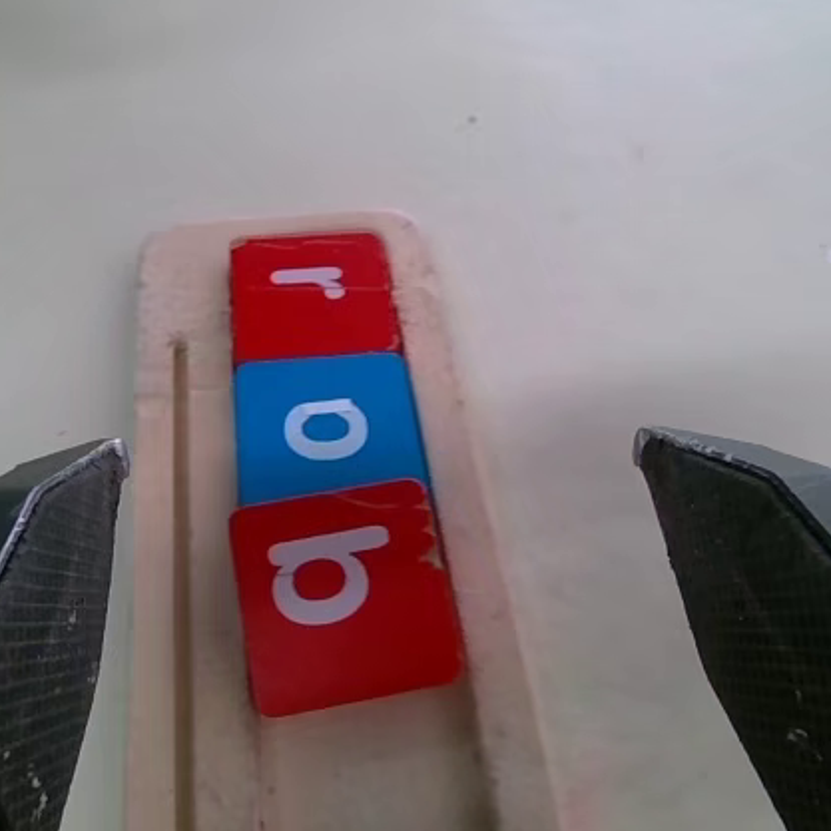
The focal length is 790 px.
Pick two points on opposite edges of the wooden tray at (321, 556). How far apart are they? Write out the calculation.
Actual span ~ 5.8 cm
Endpoints: (134, 556), (497, 556)
Apparent span = 497 - 134 = 363 px
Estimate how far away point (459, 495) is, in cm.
13.2
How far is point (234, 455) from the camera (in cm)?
13.7
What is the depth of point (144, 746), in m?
0.112
